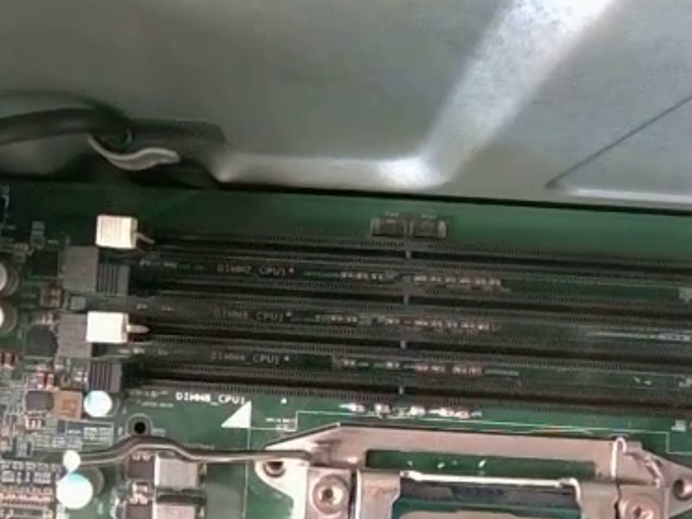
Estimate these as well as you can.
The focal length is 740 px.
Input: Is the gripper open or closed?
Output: No gripper is visible in the photo, so I can't tell.
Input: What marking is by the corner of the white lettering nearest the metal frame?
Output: A white triangle
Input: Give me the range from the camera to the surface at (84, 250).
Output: About 167 millimetres.
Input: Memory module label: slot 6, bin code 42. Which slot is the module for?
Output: Slot 6
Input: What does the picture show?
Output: A green computer motherboard with a row of black memory slots and a metal CPU socket frame, beside a grey metal case wall.
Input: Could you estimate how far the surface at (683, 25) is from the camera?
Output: About 82 millimetres.
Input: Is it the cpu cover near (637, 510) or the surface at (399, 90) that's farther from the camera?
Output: The cpu cover near (637, 510).
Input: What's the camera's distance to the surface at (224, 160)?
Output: About 167 millimetres.
